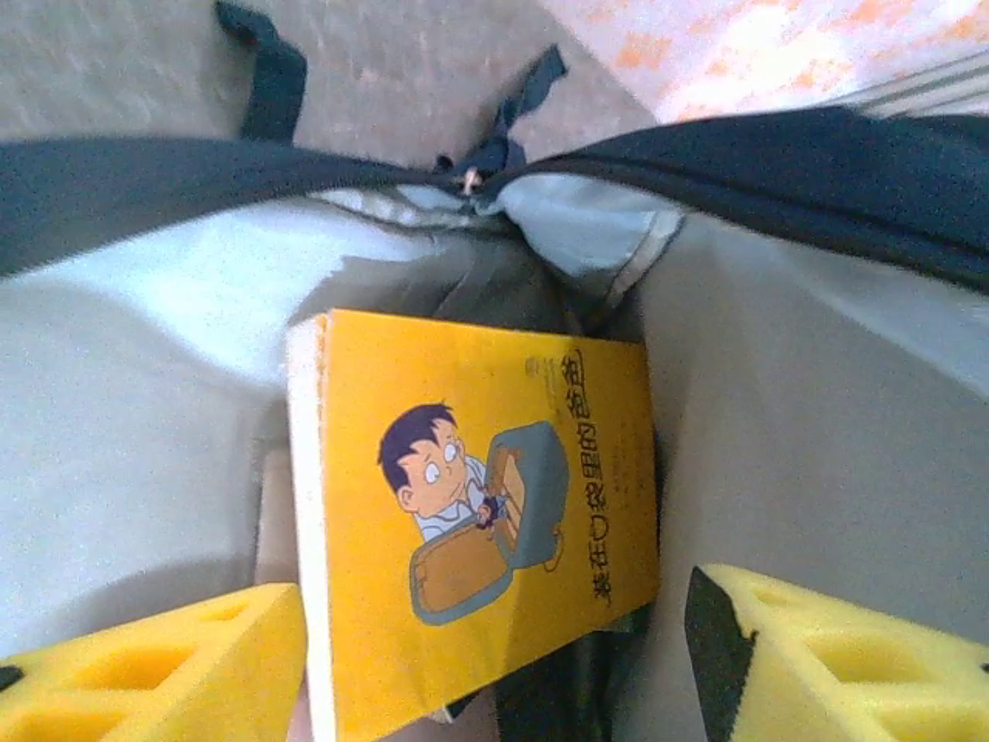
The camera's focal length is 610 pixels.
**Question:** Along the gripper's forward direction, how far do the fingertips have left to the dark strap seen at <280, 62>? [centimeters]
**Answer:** Approx. 25.9 cm.

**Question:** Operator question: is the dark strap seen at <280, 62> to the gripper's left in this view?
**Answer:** yes

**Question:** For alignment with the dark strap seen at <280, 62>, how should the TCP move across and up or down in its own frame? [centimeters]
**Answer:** 10.6 cm left; 8.0 cm up.

